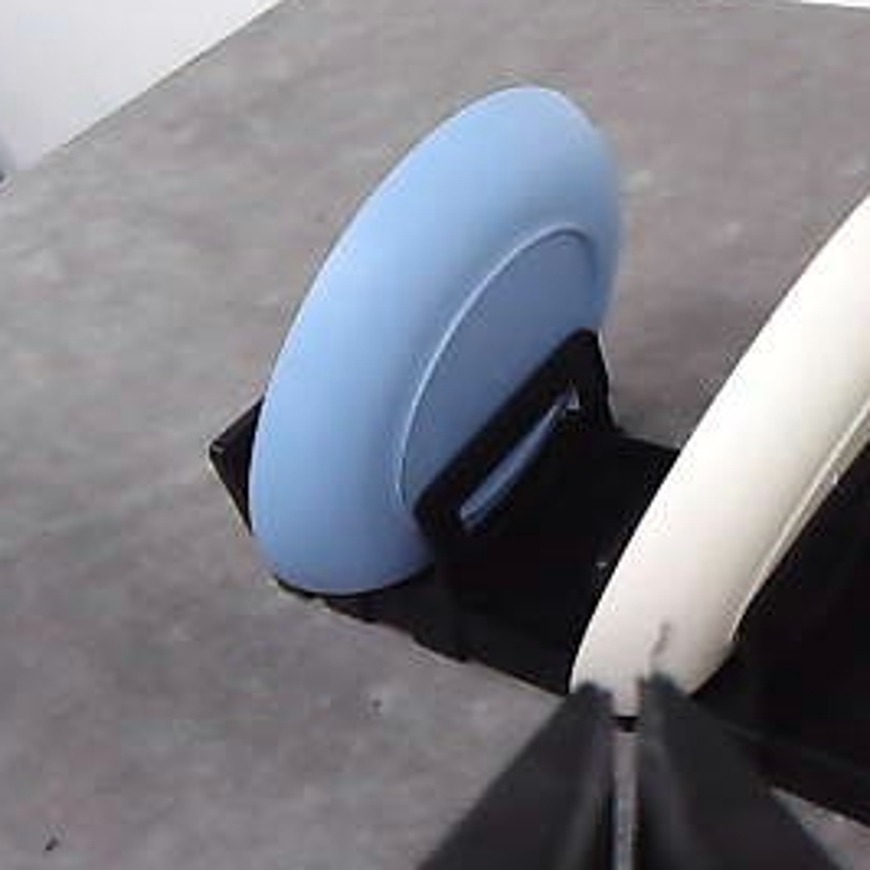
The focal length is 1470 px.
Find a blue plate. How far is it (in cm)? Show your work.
Position in the image: (472, 263)
Edges: (268, 561), (584, 119)
Size in the image = √((584 − 268)² + (561 − 119)²) = 543 px
Real size ≈ 18.4 cm
Depth = focal length × real size ÷ size in the image = 1470 × 18.4 ÷ 543 = 49.8 cm
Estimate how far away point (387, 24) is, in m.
1.020
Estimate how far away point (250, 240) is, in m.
0.833
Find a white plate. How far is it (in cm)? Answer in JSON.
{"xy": [842, 348], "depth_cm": 37.3}
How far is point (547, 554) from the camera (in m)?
0.570
